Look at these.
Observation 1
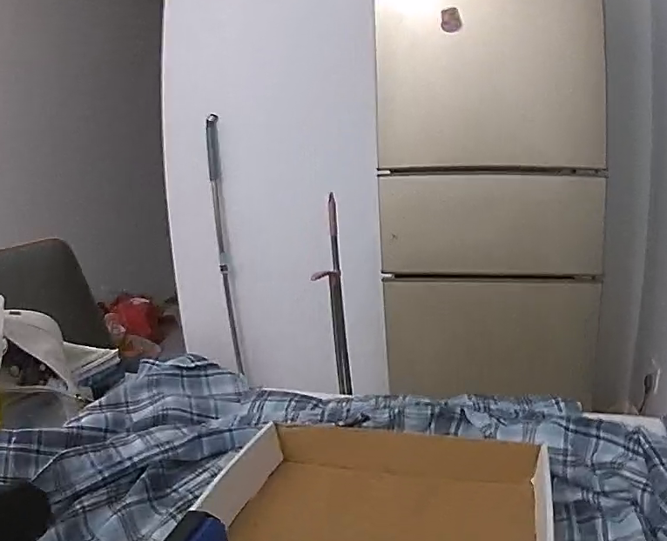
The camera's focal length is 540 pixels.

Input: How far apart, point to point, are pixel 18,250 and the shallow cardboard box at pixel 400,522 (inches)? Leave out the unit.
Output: 44.2
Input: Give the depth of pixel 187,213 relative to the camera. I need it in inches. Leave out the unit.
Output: 77.9
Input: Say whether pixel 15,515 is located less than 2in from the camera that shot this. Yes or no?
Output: no
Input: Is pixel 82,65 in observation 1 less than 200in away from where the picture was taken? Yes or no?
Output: yes
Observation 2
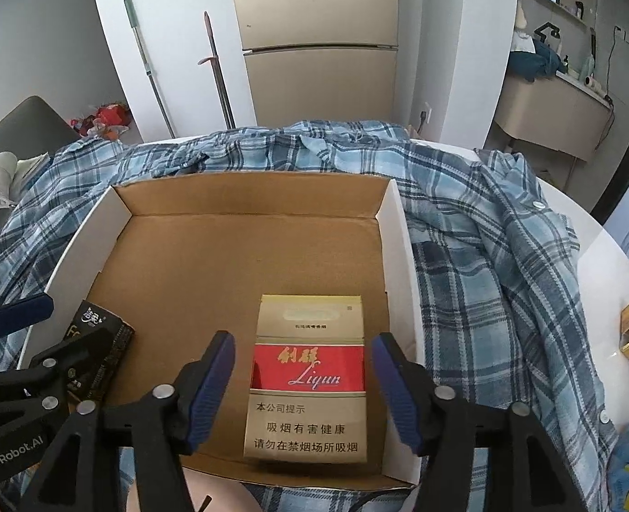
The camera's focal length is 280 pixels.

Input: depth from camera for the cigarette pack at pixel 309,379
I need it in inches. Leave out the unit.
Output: 4.8
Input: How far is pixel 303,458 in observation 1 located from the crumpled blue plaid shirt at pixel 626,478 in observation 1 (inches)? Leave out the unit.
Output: 11.1
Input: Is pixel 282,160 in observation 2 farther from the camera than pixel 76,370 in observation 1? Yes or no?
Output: no
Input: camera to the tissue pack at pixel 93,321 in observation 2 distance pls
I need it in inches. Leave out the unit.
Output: 5.5
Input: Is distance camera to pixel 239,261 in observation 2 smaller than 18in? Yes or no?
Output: yes
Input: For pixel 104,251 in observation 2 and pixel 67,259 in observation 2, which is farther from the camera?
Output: pixel 104,251 in observation 2
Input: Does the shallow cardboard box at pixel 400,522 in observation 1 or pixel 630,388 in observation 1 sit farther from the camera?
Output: pixel 630,388 in observation 1
